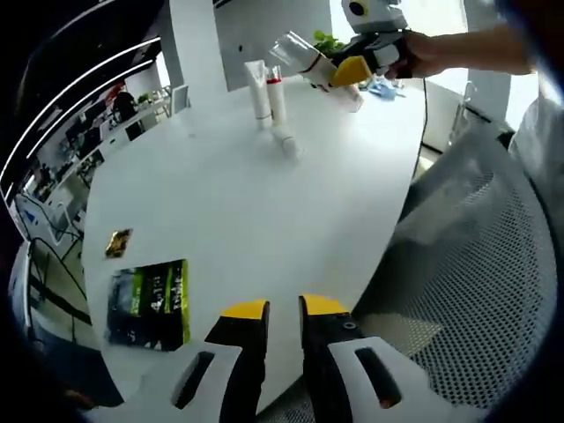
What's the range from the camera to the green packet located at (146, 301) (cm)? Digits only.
16.5
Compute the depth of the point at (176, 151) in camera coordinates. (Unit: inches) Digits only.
17.7
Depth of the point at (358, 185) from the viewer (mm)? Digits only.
276
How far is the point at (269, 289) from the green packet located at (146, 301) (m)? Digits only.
0.160
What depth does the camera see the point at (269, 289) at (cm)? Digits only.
18.0
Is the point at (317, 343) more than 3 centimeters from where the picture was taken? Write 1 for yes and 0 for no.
1
